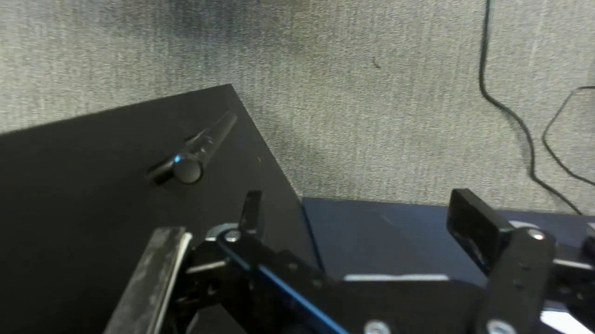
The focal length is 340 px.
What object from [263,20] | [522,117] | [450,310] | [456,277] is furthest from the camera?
[522,117]

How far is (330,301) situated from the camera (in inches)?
3.04

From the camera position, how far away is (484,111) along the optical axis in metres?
0.943

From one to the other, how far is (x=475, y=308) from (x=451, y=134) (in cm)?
96.5

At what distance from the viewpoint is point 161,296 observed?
0.086 m

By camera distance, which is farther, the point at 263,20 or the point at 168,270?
the point at 263,20

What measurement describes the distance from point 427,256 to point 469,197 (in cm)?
47.6

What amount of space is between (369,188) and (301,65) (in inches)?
15.35

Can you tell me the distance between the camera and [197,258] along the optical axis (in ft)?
0.366

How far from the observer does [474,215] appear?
0.460 ft

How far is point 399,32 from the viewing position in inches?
34.45

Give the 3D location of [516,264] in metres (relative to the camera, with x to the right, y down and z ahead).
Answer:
(0.059, 0.026, 0.093)

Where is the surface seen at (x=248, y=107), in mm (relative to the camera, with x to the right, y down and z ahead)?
(-131, -159, 900)

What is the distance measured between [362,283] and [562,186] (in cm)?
122.6

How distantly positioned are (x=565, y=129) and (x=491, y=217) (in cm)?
110.5

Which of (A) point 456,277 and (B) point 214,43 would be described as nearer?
(A) point 456,277

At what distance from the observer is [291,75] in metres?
0.887

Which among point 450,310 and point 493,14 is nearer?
point 450,310

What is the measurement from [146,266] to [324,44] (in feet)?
2.811

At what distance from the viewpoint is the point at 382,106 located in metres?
0.920

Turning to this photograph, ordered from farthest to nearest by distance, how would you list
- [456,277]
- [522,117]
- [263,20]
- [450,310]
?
[522,117]
[263,20]
[456,277]
[450,310]

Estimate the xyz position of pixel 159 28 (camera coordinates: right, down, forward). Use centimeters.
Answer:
(-33.8, -33.8, 82.8)

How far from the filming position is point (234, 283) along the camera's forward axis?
0.382 feet
